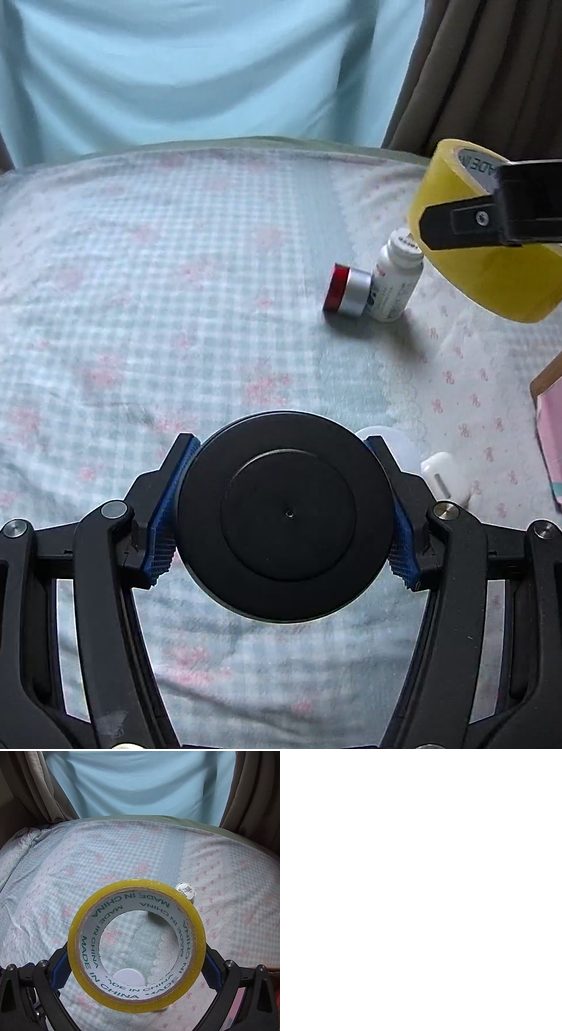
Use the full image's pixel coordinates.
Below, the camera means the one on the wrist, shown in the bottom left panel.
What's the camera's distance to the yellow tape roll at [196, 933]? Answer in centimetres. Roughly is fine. 8 cm
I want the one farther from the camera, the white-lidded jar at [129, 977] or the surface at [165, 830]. The surface at [165, 830]
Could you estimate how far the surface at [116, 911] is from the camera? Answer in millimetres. 101 mm
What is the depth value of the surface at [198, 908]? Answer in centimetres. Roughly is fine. 32 cm
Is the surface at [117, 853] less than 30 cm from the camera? No
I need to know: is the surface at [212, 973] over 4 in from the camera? No
